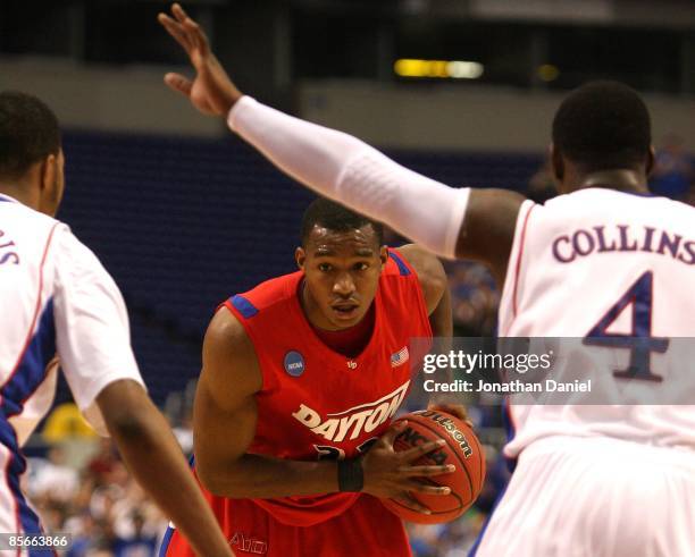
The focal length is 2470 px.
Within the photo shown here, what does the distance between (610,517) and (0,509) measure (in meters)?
1.35

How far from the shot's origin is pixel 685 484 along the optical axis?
5406 millimetres

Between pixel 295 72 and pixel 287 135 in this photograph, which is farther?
pixel 295 72

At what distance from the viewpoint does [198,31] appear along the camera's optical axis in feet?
19.1

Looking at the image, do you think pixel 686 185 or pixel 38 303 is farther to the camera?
pixel 686 185

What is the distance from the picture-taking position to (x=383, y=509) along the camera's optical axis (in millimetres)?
9289

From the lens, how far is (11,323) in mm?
5641

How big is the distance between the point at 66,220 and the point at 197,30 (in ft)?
83.5

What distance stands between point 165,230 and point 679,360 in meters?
27.2

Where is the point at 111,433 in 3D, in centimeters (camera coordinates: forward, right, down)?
(533, -51, 34)

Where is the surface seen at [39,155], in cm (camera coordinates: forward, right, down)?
(640, -80, -32)

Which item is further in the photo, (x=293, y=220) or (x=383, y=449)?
(x=293, y=220)

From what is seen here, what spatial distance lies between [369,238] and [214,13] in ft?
90.3

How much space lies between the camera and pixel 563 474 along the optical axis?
5441 millimetres

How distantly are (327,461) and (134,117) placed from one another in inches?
1018

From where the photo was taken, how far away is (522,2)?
122 ft

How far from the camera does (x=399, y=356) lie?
29.4 feet

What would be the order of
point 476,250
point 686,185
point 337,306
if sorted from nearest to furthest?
point 476,250
point 337,306
point 686,185

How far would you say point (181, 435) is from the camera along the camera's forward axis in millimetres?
21719

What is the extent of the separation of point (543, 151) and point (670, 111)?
2425 mm

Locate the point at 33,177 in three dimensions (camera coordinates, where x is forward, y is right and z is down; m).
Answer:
(6.41, -0.81, -0.26)

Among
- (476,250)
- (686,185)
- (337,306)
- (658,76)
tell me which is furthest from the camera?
(658,76)

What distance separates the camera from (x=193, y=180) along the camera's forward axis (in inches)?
1319
